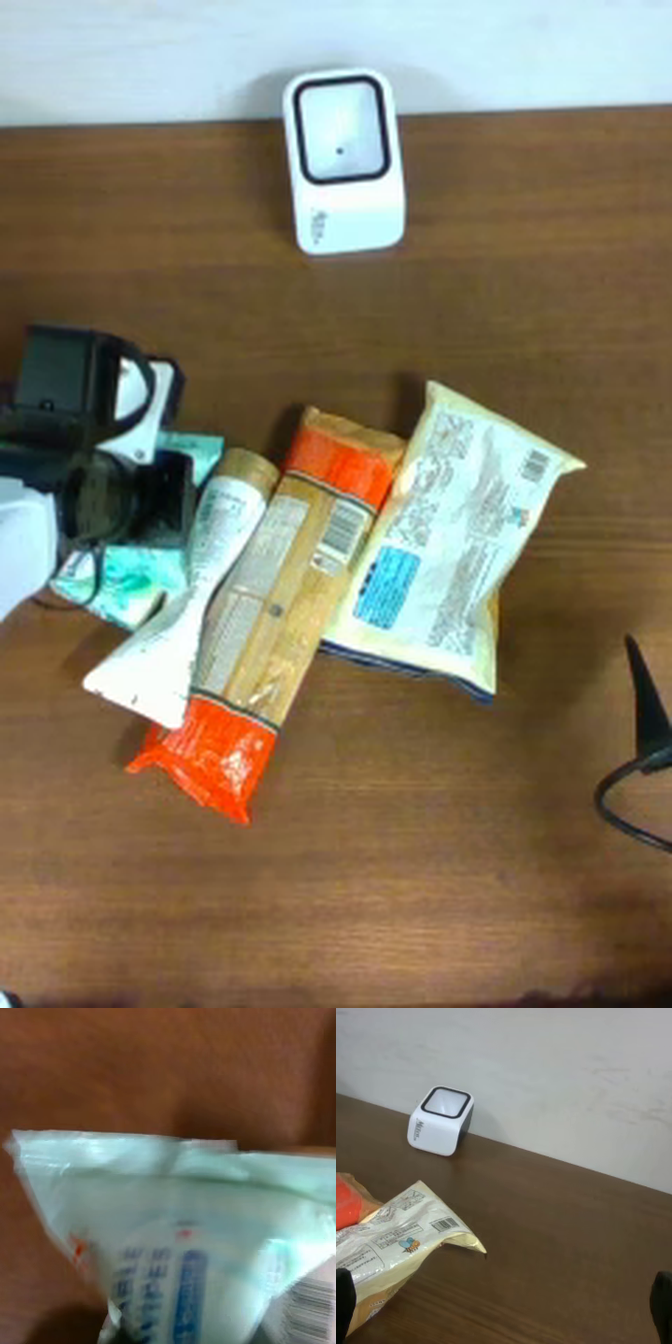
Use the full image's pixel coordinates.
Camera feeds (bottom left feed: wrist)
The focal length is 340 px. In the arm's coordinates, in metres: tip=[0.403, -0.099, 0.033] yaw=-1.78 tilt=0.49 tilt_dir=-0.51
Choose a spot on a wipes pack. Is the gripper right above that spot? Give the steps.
Wipes pack: pixel (192, 1235)
Going straight down, the gripper lands at: (188, 1312)
Gap right in the image ≈ -0.002 m
Gap up in the image ≈ 0.023 m
Image right, in the arm's axes = (cos(yaw), sin(yaw)) = (cos(-1.78), sin(-1.78)) = (-0.208, -0.978)
Image up, in the arm's axes = (-sin(yaw), cos(yaw)) = (0.978, -0.208)
Move = gap right × image right + gap up × image up = -0.002 × (-0.208, -0.978) + 0.023 × (0.978, -0.208) = (0.023, -0.003) m
Goal = tip + move = (0.403, -0.099) + (0.023, -0.003) = (0.426, -0.102) m
Distance to move = √(0.023² + (-0.003)²) = 0.023 m
Lined up (within 0.02 m)? 0.023 ≥ 0.02, so no
